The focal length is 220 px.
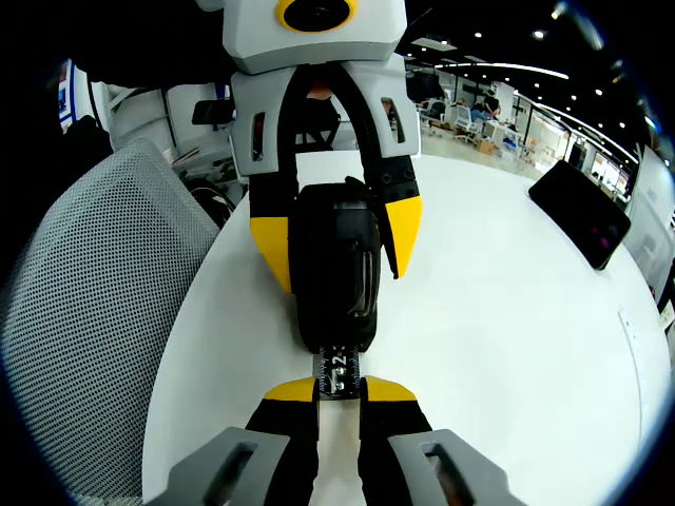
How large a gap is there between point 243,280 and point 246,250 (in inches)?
1.67

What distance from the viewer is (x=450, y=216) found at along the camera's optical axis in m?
0.25

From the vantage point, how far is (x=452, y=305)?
0.16m

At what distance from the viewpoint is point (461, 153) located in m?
2.75

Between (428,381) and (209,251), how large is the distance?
24.2 cm

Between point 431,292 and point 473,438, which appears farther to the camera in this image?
point 431,292

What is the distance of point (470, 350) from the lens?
136mm

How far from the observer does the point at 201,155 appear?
2.934 feet

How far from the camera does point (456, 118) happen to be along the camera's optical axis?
321.3 cm

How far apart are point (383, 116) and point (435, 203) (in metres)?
0.21

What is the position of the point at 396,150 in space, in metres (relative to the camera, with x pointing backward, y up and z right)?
(-0.099, 0.059, 0.028)

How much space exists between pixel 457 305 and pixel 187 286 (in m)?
0.27

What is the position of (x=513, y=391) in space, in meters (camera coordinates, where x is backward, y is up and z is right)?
(-0.107, -0.091, 0.127)

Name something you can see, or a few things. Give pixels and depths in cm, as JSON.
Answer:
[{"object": "tape measure", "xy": [335, 269], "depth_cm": 10.1}, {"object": "blade", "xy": [338, 367], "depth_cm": 12.1}]

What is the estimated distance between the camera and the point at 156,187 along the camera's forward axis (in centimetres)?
17.1

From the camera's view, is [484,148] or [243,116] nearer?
[243,116]

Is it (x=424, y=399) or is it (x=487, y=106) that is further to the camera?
(x=487, y=106)

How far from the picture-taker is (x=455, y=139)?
10.786 feet
